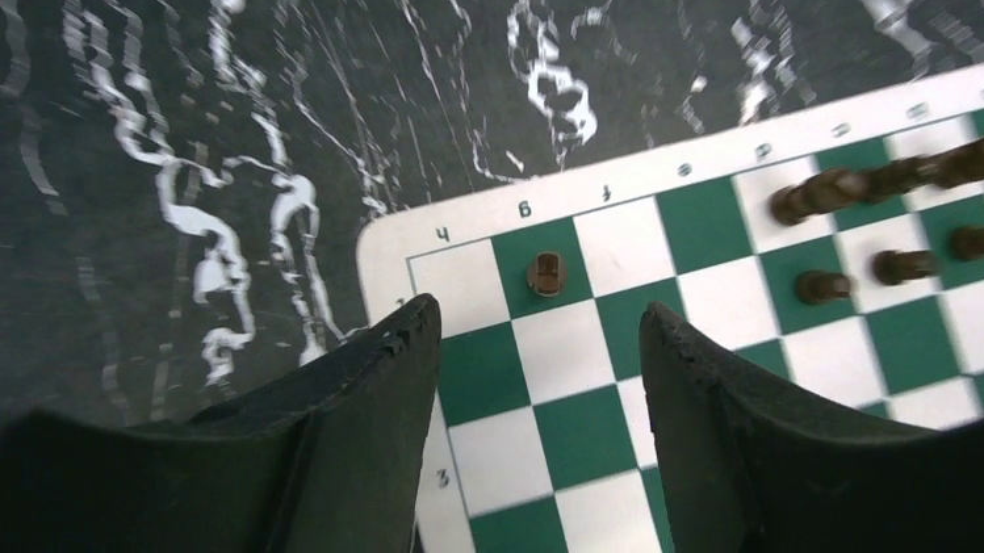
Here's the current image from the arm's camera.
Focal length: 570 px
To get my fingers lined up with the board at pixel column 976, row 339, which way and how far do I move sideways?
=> 189 mm to the right
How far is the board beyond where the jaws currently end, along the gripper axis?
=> roughly 42 mm
